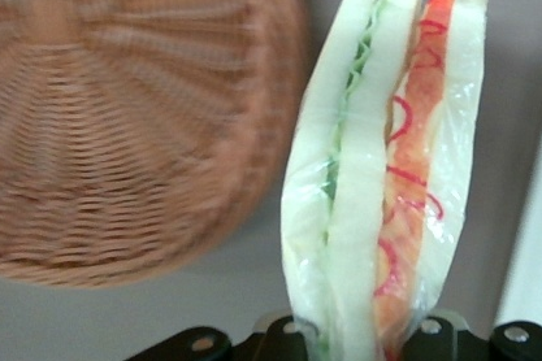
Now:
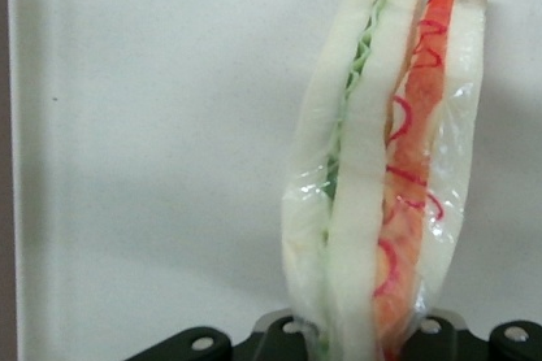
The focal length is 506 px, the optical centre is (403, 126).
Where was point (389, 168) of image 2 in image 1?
moved
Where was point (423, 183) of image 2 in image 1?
moved
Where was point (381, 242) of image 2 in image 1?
moved
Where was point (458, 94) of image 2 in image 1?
moved
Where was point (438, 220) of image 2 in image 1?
moved
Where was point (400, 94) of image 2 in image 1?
moved
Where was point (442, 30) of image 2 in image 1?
moved
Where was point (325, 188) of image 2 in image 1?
moved
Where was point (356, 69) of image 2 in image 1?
moved
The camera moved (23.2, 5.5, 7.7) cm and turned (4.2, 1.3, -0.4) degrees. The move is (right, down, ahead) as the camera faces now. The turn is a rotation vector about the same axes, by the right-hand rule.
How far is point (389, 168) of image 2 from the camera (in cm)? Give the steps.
In image 1: it moved, so can't triangulate
Depth by eye: about 12.5 cm
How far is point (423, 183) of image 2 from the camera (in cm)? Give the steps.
In image 1: it moved, so can't triangulate
Depth by eye: about 12.5 cm
